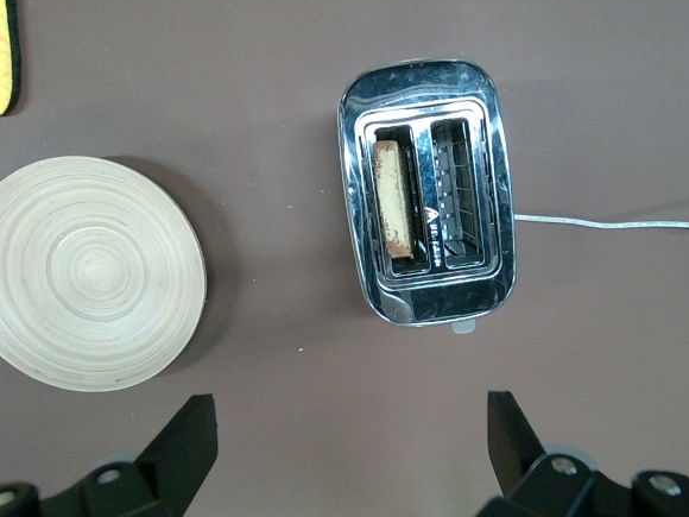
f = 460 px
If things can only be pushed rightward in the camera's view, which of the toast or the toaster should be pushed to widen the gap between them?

The toaster.

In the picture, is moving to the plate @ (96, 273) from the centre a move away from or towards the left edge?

Towards.

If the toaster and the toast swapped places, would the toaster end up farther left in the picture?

Yes.

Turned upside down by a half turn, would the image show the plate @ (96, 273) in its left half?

No.

